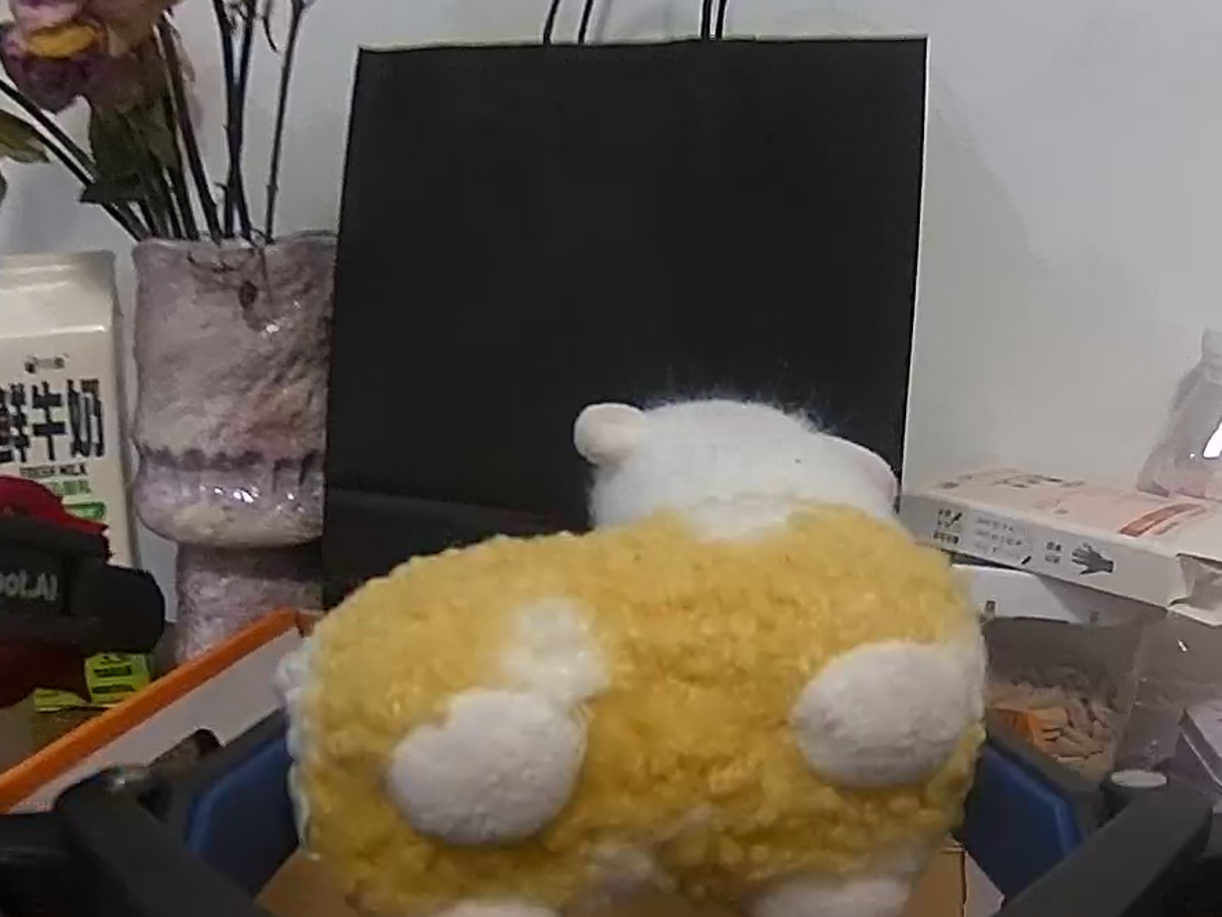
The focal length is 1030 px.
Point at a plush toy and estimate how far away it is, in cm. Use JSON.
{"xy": [633, 697], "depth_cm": 10.7}
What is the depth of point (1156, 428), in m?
0.46
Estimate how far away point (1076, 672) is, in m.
0.39
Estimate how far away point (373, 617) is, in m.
0.11
